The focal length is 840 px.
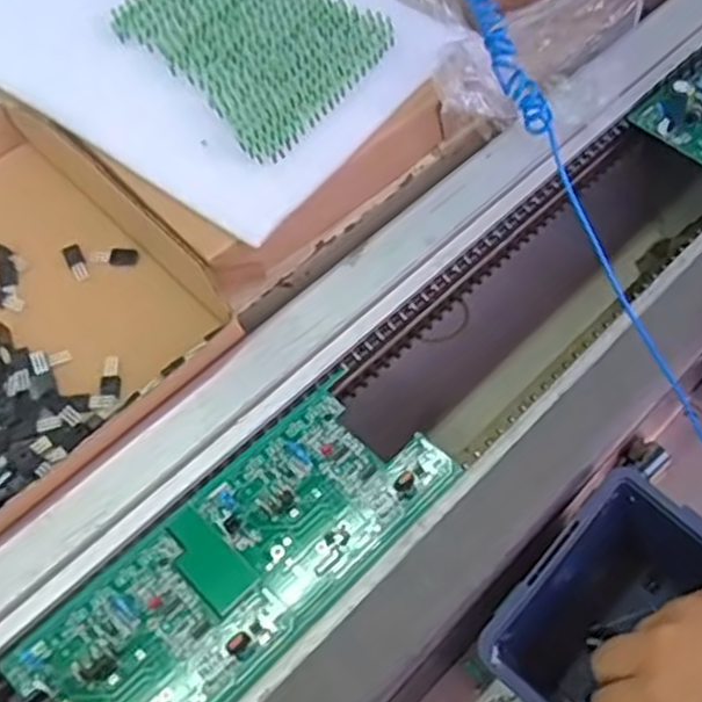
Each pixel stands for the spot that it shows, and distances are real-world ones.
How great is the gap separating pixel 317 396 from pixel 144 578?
128 millimetres

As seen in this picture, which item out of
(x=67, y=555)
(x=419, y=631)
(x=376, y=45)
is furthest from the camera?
(x=376, y=45)

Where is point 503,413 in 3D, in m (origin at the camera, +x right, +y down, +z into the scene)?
(0.106, 0.043, 0.575)

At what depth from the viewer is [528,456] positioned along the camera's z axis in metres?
0.440

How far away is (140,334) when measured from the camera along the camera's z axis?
20.64 inches

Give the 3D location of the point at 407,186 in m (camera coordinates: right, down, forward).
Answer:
(0.041, -0.114, 0.584)

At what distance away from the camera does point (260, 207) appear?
0.524 m

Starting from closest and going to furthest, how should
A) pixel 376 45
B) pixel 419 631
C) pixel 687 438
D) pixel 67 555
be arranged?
pixel 419 631, pixel 67 555, pixel 687 438, pixel 376 45

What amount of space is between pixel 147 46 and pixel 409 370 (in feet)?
0.907

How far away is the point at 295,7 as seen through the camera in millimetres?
593

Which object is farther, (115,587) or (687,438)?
(687,438)

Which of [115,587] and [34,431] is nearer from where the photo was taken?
[115,587]

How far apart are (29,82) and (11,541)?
0.291 metres

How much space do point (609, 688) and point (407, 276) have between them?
25.8cm

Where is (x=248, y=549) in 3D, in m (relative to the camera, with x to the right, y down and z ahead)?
(-0.050, 0.101, 0.446)

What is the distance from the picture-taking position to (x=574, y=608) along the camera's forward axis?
438 mm

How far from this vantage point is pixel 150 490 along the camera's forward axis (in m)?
0.461

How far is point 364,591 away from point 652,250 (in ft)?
1.196

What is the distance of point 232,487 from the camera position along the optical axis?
1.524 feet

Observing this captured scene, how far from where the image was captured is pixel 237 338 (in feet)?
1.658

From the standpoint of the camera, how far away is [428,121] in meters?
0.584

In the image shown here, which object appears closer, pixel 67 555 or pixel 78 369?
pixel 67 555

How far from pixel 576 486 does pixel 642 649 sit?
0.300 ft
